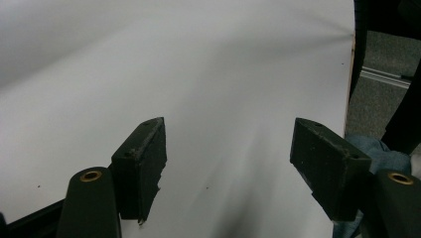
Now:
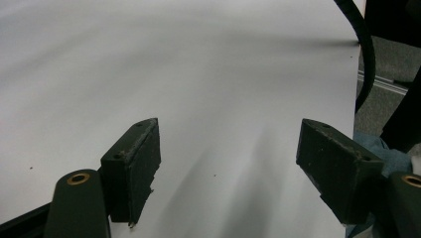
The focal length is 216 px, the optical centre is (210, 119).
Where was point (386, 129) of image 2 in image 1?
[389, 128]
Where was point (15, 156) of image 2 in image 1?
[24, 175]
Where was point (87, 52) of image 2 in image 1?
[88, 73]
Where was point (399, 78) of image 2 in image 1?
[407, 73]
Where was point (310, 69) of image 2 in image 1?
[300, 79]
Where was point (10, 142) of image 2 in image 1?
[20, 162]
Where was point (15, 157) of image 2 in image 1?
[24, 176]
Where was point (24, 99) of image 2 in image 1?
[31, 121]
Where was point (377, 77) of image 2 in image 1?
[385, 73]
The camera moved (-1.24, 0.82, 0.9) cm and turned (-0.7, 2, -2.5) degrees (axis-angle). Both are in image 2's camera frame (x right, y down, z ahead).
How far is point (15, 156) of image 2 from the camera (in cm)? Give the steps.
Match in image 1: (24, 175)
Lens distortion: small
Corrected for the turn = (24, 175) rotated by (0.7, -2, 2.5) degrees = (9, 165)
Parallax in y = 165 − 156 = 9 px, too small to triangulate
Estimated depth ≈ 13.3 cm
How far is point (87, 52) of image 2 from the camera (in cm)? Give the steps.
Match in image 1: (88, 73)
Lens distortion: small
Corrected for the turn = (88, 73) rotated by (0.7, -2, 2.5) degrees = (80, 64)
Parallax in y = 64 − 52 = 12 px
Pixels from centre = 64 − 119 = -55 px
Depth = (focal length × move down − pixels from centre × move ahead) / parallax = (216 × 0.82 − (-55) × 0.9) / 12 = (177.12 − (-49.5)) / 12 = 226.62 / 12 = 18.9 cm
